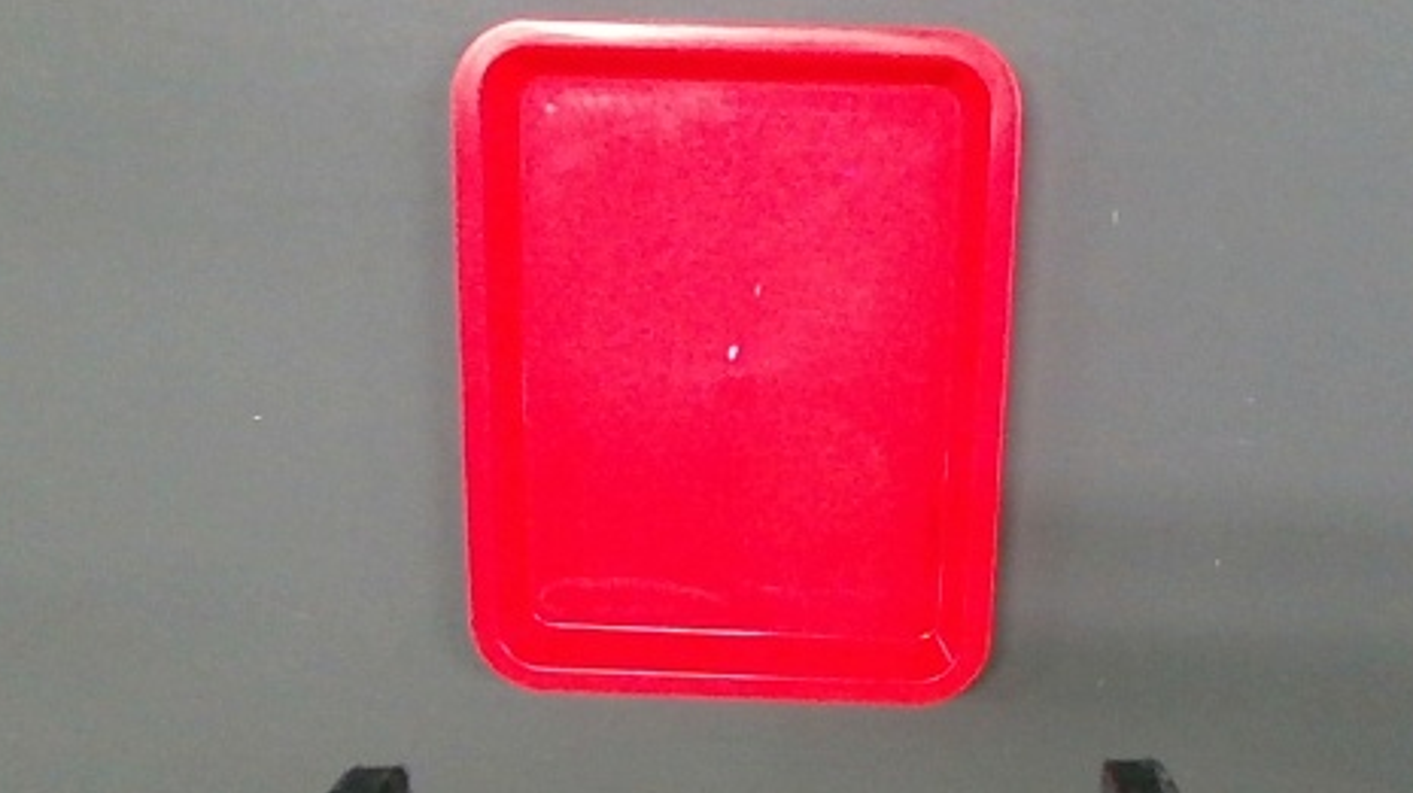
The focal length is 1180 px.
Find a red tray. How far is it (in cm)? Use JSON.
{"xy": [736, 238], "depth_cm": 58.6}
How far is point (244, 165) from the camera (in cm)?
58.4
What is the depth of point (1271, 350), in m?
0.592
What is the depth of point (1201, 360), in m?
0.594
